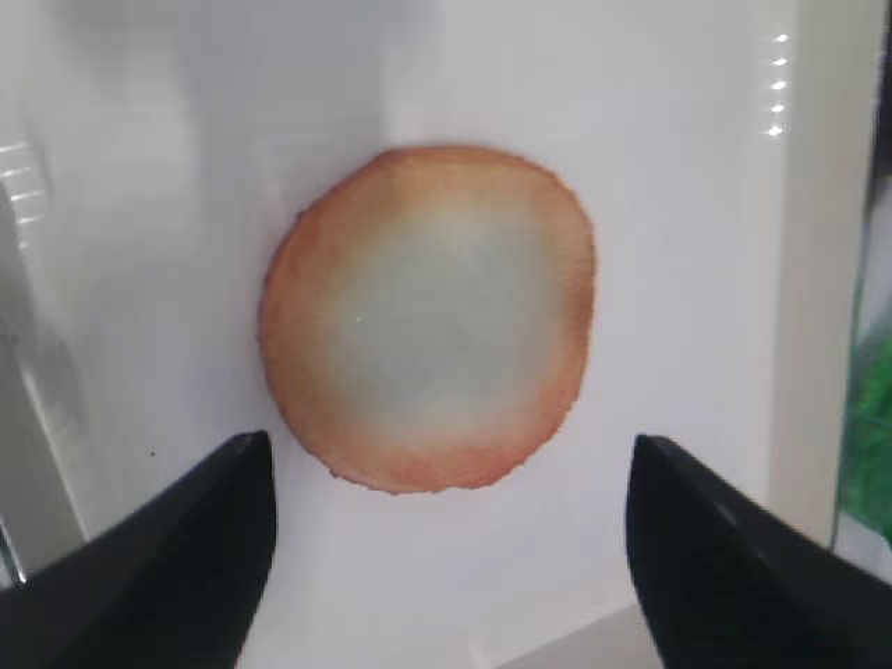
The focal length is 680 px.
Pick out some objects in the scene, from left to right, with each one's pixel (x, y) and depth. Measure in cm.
1. white plastic tray: [176, 144], 15.5 cm
2. round orange-rimmed disc: [425, 321], 17.9 cm

